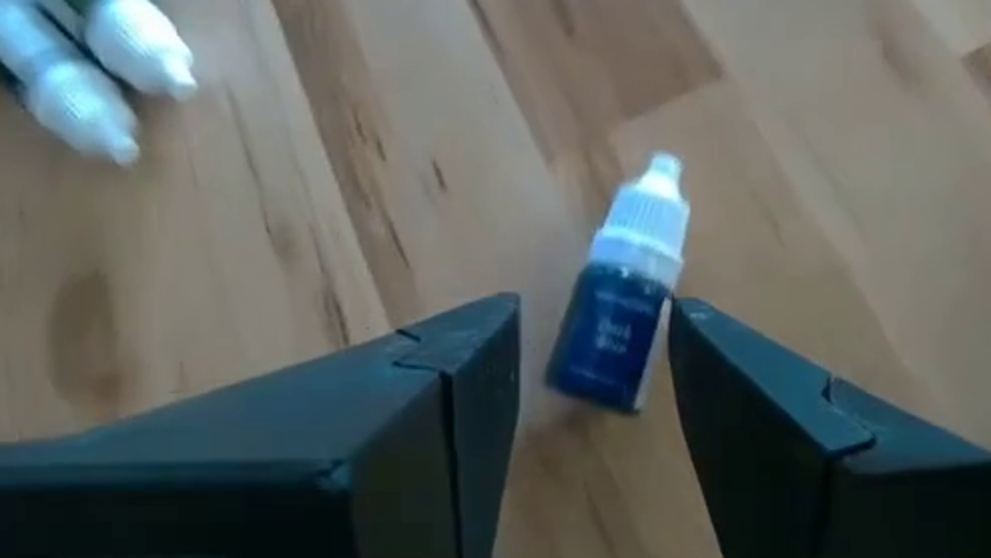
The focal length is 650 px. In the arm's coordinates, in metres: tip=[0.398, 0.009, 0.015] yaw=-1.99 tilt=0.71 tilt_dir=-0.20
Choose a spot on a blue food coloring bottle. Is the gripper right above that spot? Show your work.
Blue food coloring bottle: at (614, 314)
Going straight down, the gripper lands at: (607, 321)
Error right in the picture ≈ 0.001 m
Error up in the picture ≈ 0.002 m
Picture right, in the arm's axes = (cos(yaw), sin(yaw)) = (cos(-1.99), sin(-1.99)) = (-0.407, -0.913)
Picture up, in the arm's axes = (-sin(yaw), cos(yaw)) = (0.913, -0.407)
Move = error right * picture right + error up * picture up = 0.001 * (-0.407, -0.913) + 0.002 * (0.913, -0.407) = (0.001, -0.002) m
New position = tip + move = (0.398, 0.009) + (0.001, -0.002) = (0.399, 0.007) m
Length of the move = sqrt(0.001^2 + (-0.002)^2) = 0.002 m
Lined up (within 0.02 m)? 0.002 < 0.02, so yes
